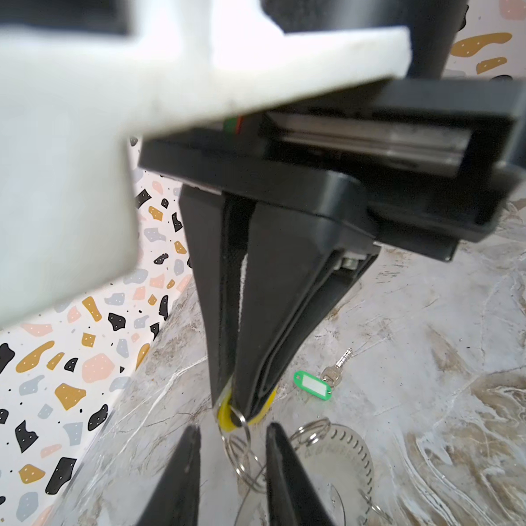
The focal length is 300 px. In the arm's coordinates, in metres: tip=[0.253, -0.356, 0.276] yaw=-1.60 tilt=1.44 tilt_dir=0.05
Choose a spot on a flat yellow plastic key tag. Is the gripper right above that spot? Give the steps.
Flat yellow plastic key tag: pixel (224, 415)
Where the gripper would land: below the picture
Error right in the picture ≈ -0.003 m
Error up in the picture ≈ 0.013 m
Picture right, in the arm's axes = (cos(yaw), sin(yaw)) = (cos(-1.60), sin(-1.60)) = (-0.029, -1.000)
Picture up, in the arm's axes = (-sin(yaw), cos(yaw)) = (1.000, -0.029)
Move = error right · picture right + error up · picture up = -0.003 · (-0.029, -1.000) + 0.013 · (1.000, -0.029) = (0.013, 0.003) m
Target = tip + move = (0.253, -0.356) + (0.013, 0.003) = (0.266, -0.353) m
Length of the move = √(0.013² + 0.003²) = 0.013 m
Lined up (within 0.02 m)? 0.013 < 0.02, so yes
